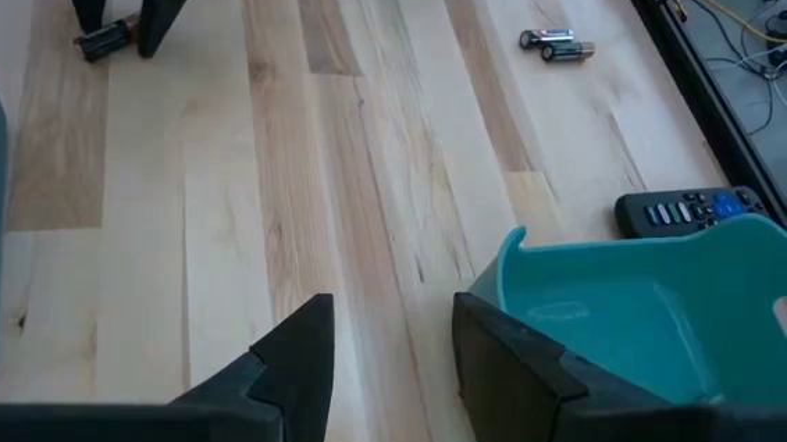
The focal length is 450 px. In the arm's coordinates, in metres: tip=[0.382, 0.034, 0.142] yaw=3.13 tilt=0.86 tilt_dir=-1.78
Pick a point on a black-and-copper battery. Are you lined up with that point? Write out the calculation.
Black-and-copper battery: at (574, 52)
Where the gripper would land if it went straight down: (310, 396)
Offset right in the picture ~ 0.221 m
Offset up in the picture ~ 0.294 m
Picture right, in the arm's axes = (cos(yaw), sin(yaw)) = (cos(3.13), sin(3.13)) = (-1.000, 0.012)
Picture up, in the arm's axes = (-sin(yaw), cos(yaw)) = (-0.012, -1.000)
Move = offset right * picture right + offset up * picture up = 0.221 * (-1.000, 0.012) + 0.294 * (-0.012, -1.000) = (-0.225, -0.291) m
New position = tip + move = (0.382, 0.034) + (-0.225, -0.291) = (0.157, -0.257) m
Distance to move = sqrt((-0.225)**2 + (-0.291)**2) = 0.368 m
Lined up (within 0.02 m)? 0.368 >= 0.02, so no
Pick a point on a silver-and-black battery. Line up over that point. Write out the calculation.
Silver-and-black battery: at (534, 39)
Where the gripper would land if it went straight down: (310, 396)
Offset right in the picture ~ 0.181 m
Offset up in the picture ~ 0.297 m
Picture right, in the arm's axes = (cos(yaw), sin(yaw)) = (cos(3.13), sin(3.13)) = (-1.000, 0.012)
Picture up, in the arm's axes = (-sin(yaw), cos(yaw)) = (-0.012, -1.000)
Move = offset right * picture right + offset up * picture up = 0.181 * (-1.000, 0.012) + 0.297 * (-0.012, -1.000) = (-0.185, -0.295) m
New position = tip + move = (0.382, 0.034) + (-0.185, -0.295) = (0.197, -0.261) m
Distance to move = sqrt((-0.185)**2 + (-0.295)**2) = 0.348 m
Lined up before the move (within 0.02 m)? 0.348 >= 0.02, so no
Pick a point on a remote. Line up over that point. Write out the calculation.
Remote: at (662, 213)
Where the gripper would land if it went straight down: (310, 396)
Offset right in the picture ~ 0.249 m
Offset up in the picture ~ 0.130 m
Picture right, in the arm's axes = (cos(yaw), sin(yaw)) = (cos(3.13), sin(3.13)) = (-1.000, 0.012)
Picture up, in the arm's axes = (-sin(yaw), cos(yaw)) = (-0.012, -1.000)
Move = offset right * picture right + offset up * picture up = 0.249 * (-1.000, 0.012) + 0.130 * (-0.012, -1.000) = (-0.251, -0.127) m
New position = tip + move = (0.382, 0.034) + (-0.251, -0.127) = (0.131, -0.093) m
Distance to move = sqrt((-0.251)**2 + (-0.127)**2) = 0.281 m
Lined up before the move (within 0.02 m)? 0.281 >= 0.02, so no
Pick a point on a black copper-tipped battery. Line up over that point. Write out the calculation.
Black copper-tipped battery: at (111, 38)
Where the gripper would land if it went straight down: (310, 396)
Offset right in the picture ~ -0.140 m
Offset up in the picture ~ 0.210 m
Picture right, in the arm's axes = (cos(yaw), sin(yaw)) = (cos(3.13), sin(3.13)) = (-1.000, 0.012)
Picture up, in the arm's axes = (-sin(yaw), cos(yaw)) = (-0.012, -1.000)
Move = offset right * picture right + offset up * picture up = -0.140 * (-1.000, 0.012) + 0.210 * (-0.012, -1.000) = (0.137, -0.212) m
New position = tip + move = (0.382, 0.034) + (0.137, -0.212) = (0.519, -0.178) m
Distance to move = sqrt(0.137**2 + (-0.212)**2) = 0.252 m
Lined up before the move (within 0.02 m)? 0.252 >= 0.02, so no
